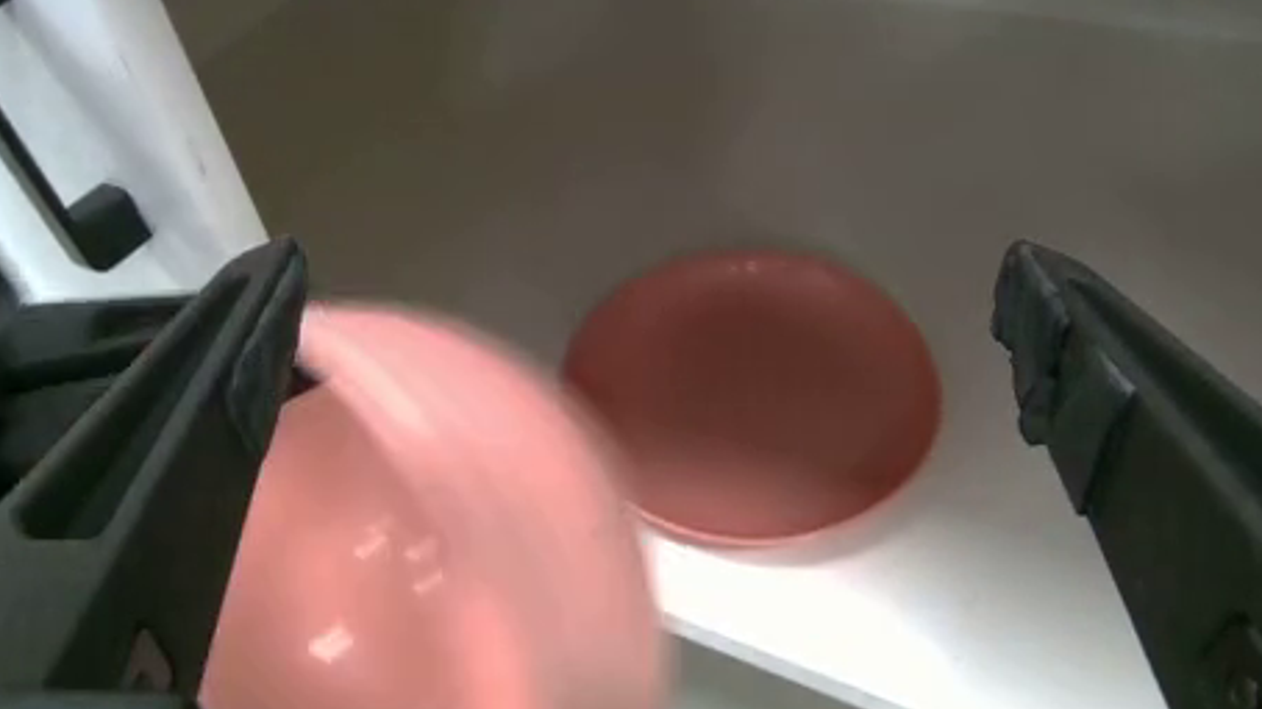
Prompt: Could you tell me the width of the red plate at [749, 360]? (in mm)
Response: Roughly 136 millimeters.

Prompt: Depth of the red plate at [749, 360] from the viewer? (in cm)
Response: The camera is 39.4 centimeters from the red plate at [749, 360].

